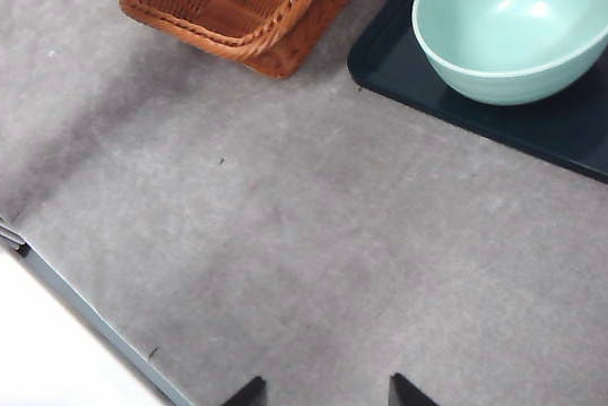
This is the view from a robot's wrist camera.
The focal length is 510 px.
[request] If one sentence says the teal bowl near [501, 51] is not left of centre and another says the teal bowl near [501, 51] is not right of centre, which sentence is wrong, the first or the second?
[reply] the second
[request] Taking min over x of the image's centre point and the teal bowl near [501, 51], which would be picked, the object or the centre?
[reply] the centre
